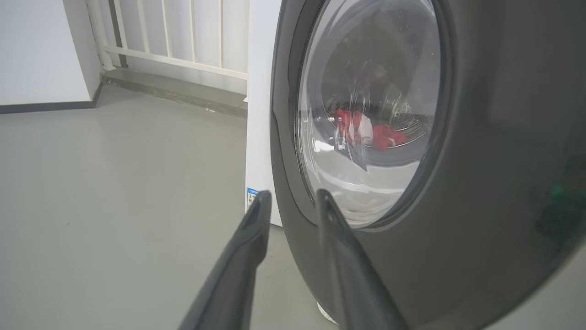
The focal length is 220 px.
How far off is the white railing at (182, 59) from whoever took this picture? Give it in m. approx. 1.447 meters
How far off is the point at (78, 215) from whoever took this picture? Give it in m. approx. 0.670 meters
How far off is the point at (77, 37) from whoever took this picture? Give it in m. approx. 1.145 meters
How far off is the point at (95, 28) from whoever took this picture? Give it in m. approx. 1.395 meters
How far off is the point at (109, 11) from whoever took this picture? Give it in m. approx. 1.369 meters
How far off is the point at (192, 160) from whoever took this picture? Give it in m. approx. 1.003 meters
